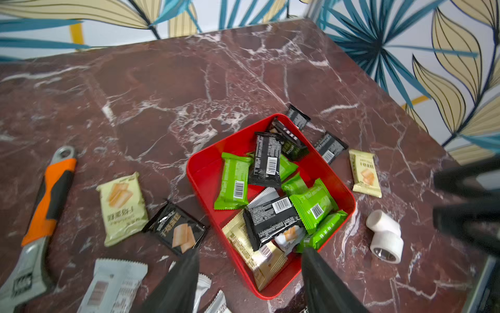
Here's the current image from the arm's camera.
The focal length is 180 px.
Input: Along the line the hand is pointing, how far ahead of the fingertips does the orange-handled wrench at <48, 195> lie?
Output: 113 mm
Input: The red storage box at <201, 173> closer than 400 mm to the fingertips?
Output: yes
Input: How far does the arm still need to advance before the fingertips are even with the white pipe elbow at <386, 235>?
Output: 126 mm
Input: Is the white pipe elbow at <386, 235> leftward or rightward of the gripper?
Output: right
Input: Is the orange-handled wrench at <48, 195> positioned to the left or right of the gripper in this frame?
Output: left
